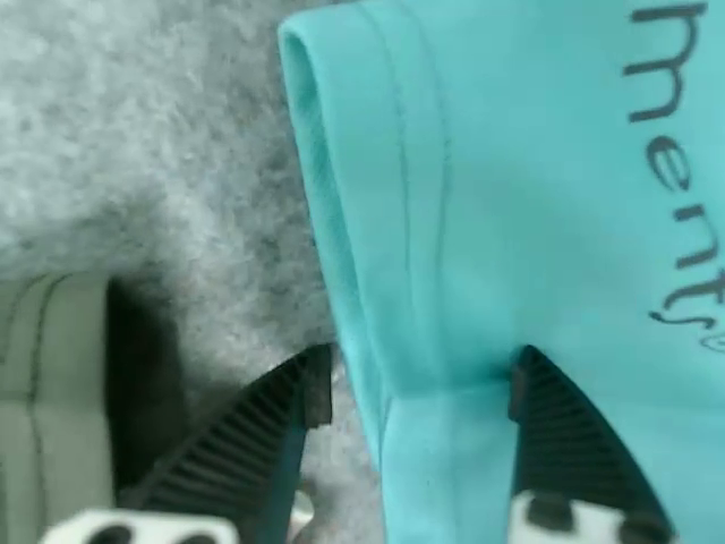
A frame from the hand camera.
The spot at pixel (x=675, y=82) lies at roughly 9.9 centimeters from the camera.
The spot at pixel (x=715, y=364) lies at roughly 11.7 centimeters from the camera.
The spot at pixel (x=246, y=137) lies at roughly 10.2 centimeters from the camera.
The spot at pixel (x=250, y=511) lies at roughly 8.1 centimeters from the camera.
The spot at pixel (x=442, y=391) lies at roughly 11.6 centimeters from the camera.
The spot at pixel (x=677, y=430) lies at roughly 12.3 centimeters from the camera.
